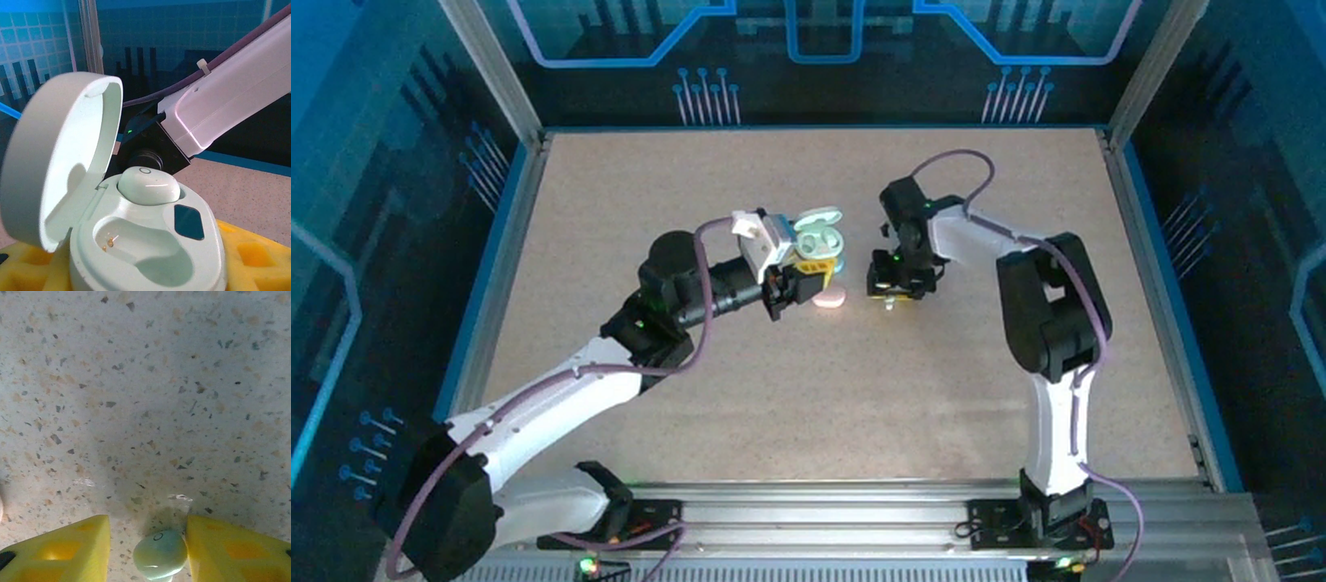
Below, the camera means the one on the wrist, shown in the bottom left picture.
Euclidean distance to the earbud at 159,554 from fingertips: 1.1 centimeters
